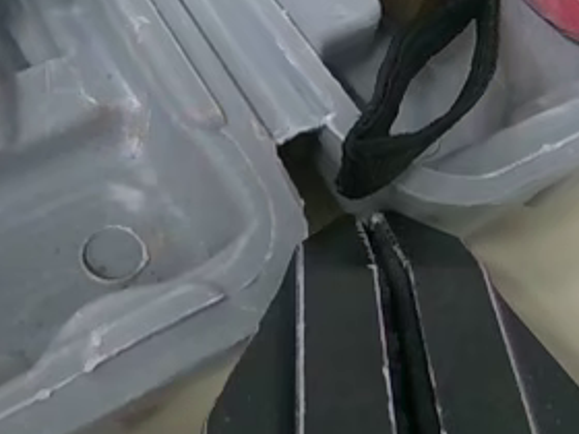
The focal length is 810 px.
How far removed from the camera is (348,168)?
92mm

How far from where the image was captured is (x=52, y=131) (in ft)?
0.34

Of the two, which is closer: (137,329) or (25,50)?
(137,329)

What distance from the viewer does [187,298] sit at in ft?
0.29

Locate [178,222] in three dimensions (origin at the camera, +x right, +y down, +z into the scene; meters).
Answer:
(-0.014, 0.001, 0.101)

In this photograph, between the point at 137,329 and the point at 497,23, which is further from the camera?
the point at 497,23

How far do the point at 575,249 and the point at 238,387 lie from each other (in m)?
0.07

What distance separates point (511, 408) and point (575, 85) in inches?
2.80

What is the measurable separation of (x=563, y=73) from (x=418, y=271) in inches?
2.23

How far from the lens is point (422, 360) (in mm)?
70

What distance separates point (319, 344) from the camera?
7.3cm

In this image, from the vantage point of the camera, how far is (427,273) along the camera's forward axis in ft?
0.28

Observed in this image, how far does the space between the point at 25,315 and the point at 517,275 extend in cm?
6.6

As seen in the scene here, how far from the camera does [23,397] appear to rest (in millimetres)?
80

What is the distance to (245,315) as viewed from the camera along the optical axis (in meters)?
0.09

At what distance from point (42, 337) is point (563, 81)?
0.08m

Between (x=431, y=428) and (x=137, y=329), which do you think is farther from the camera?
(x=137, y=329)

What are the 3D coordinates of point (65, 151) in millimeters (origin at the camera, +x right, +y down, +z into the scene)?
(-29, -9, 104)

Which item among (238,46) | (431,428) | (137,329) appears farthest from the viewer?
(238,46)

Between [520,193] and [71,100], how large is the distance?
6.0cm

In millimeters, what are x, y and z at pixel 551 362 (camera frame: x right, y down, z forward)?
(23, 13, 70)

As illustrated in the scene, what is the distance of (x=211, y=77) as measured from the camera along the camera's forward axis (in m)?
0.10

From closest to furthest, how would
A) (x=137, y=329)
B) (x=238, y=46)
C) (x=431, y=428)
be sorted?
(x=431, y=428) < (x=137, y=329) < (x=238, y=46)
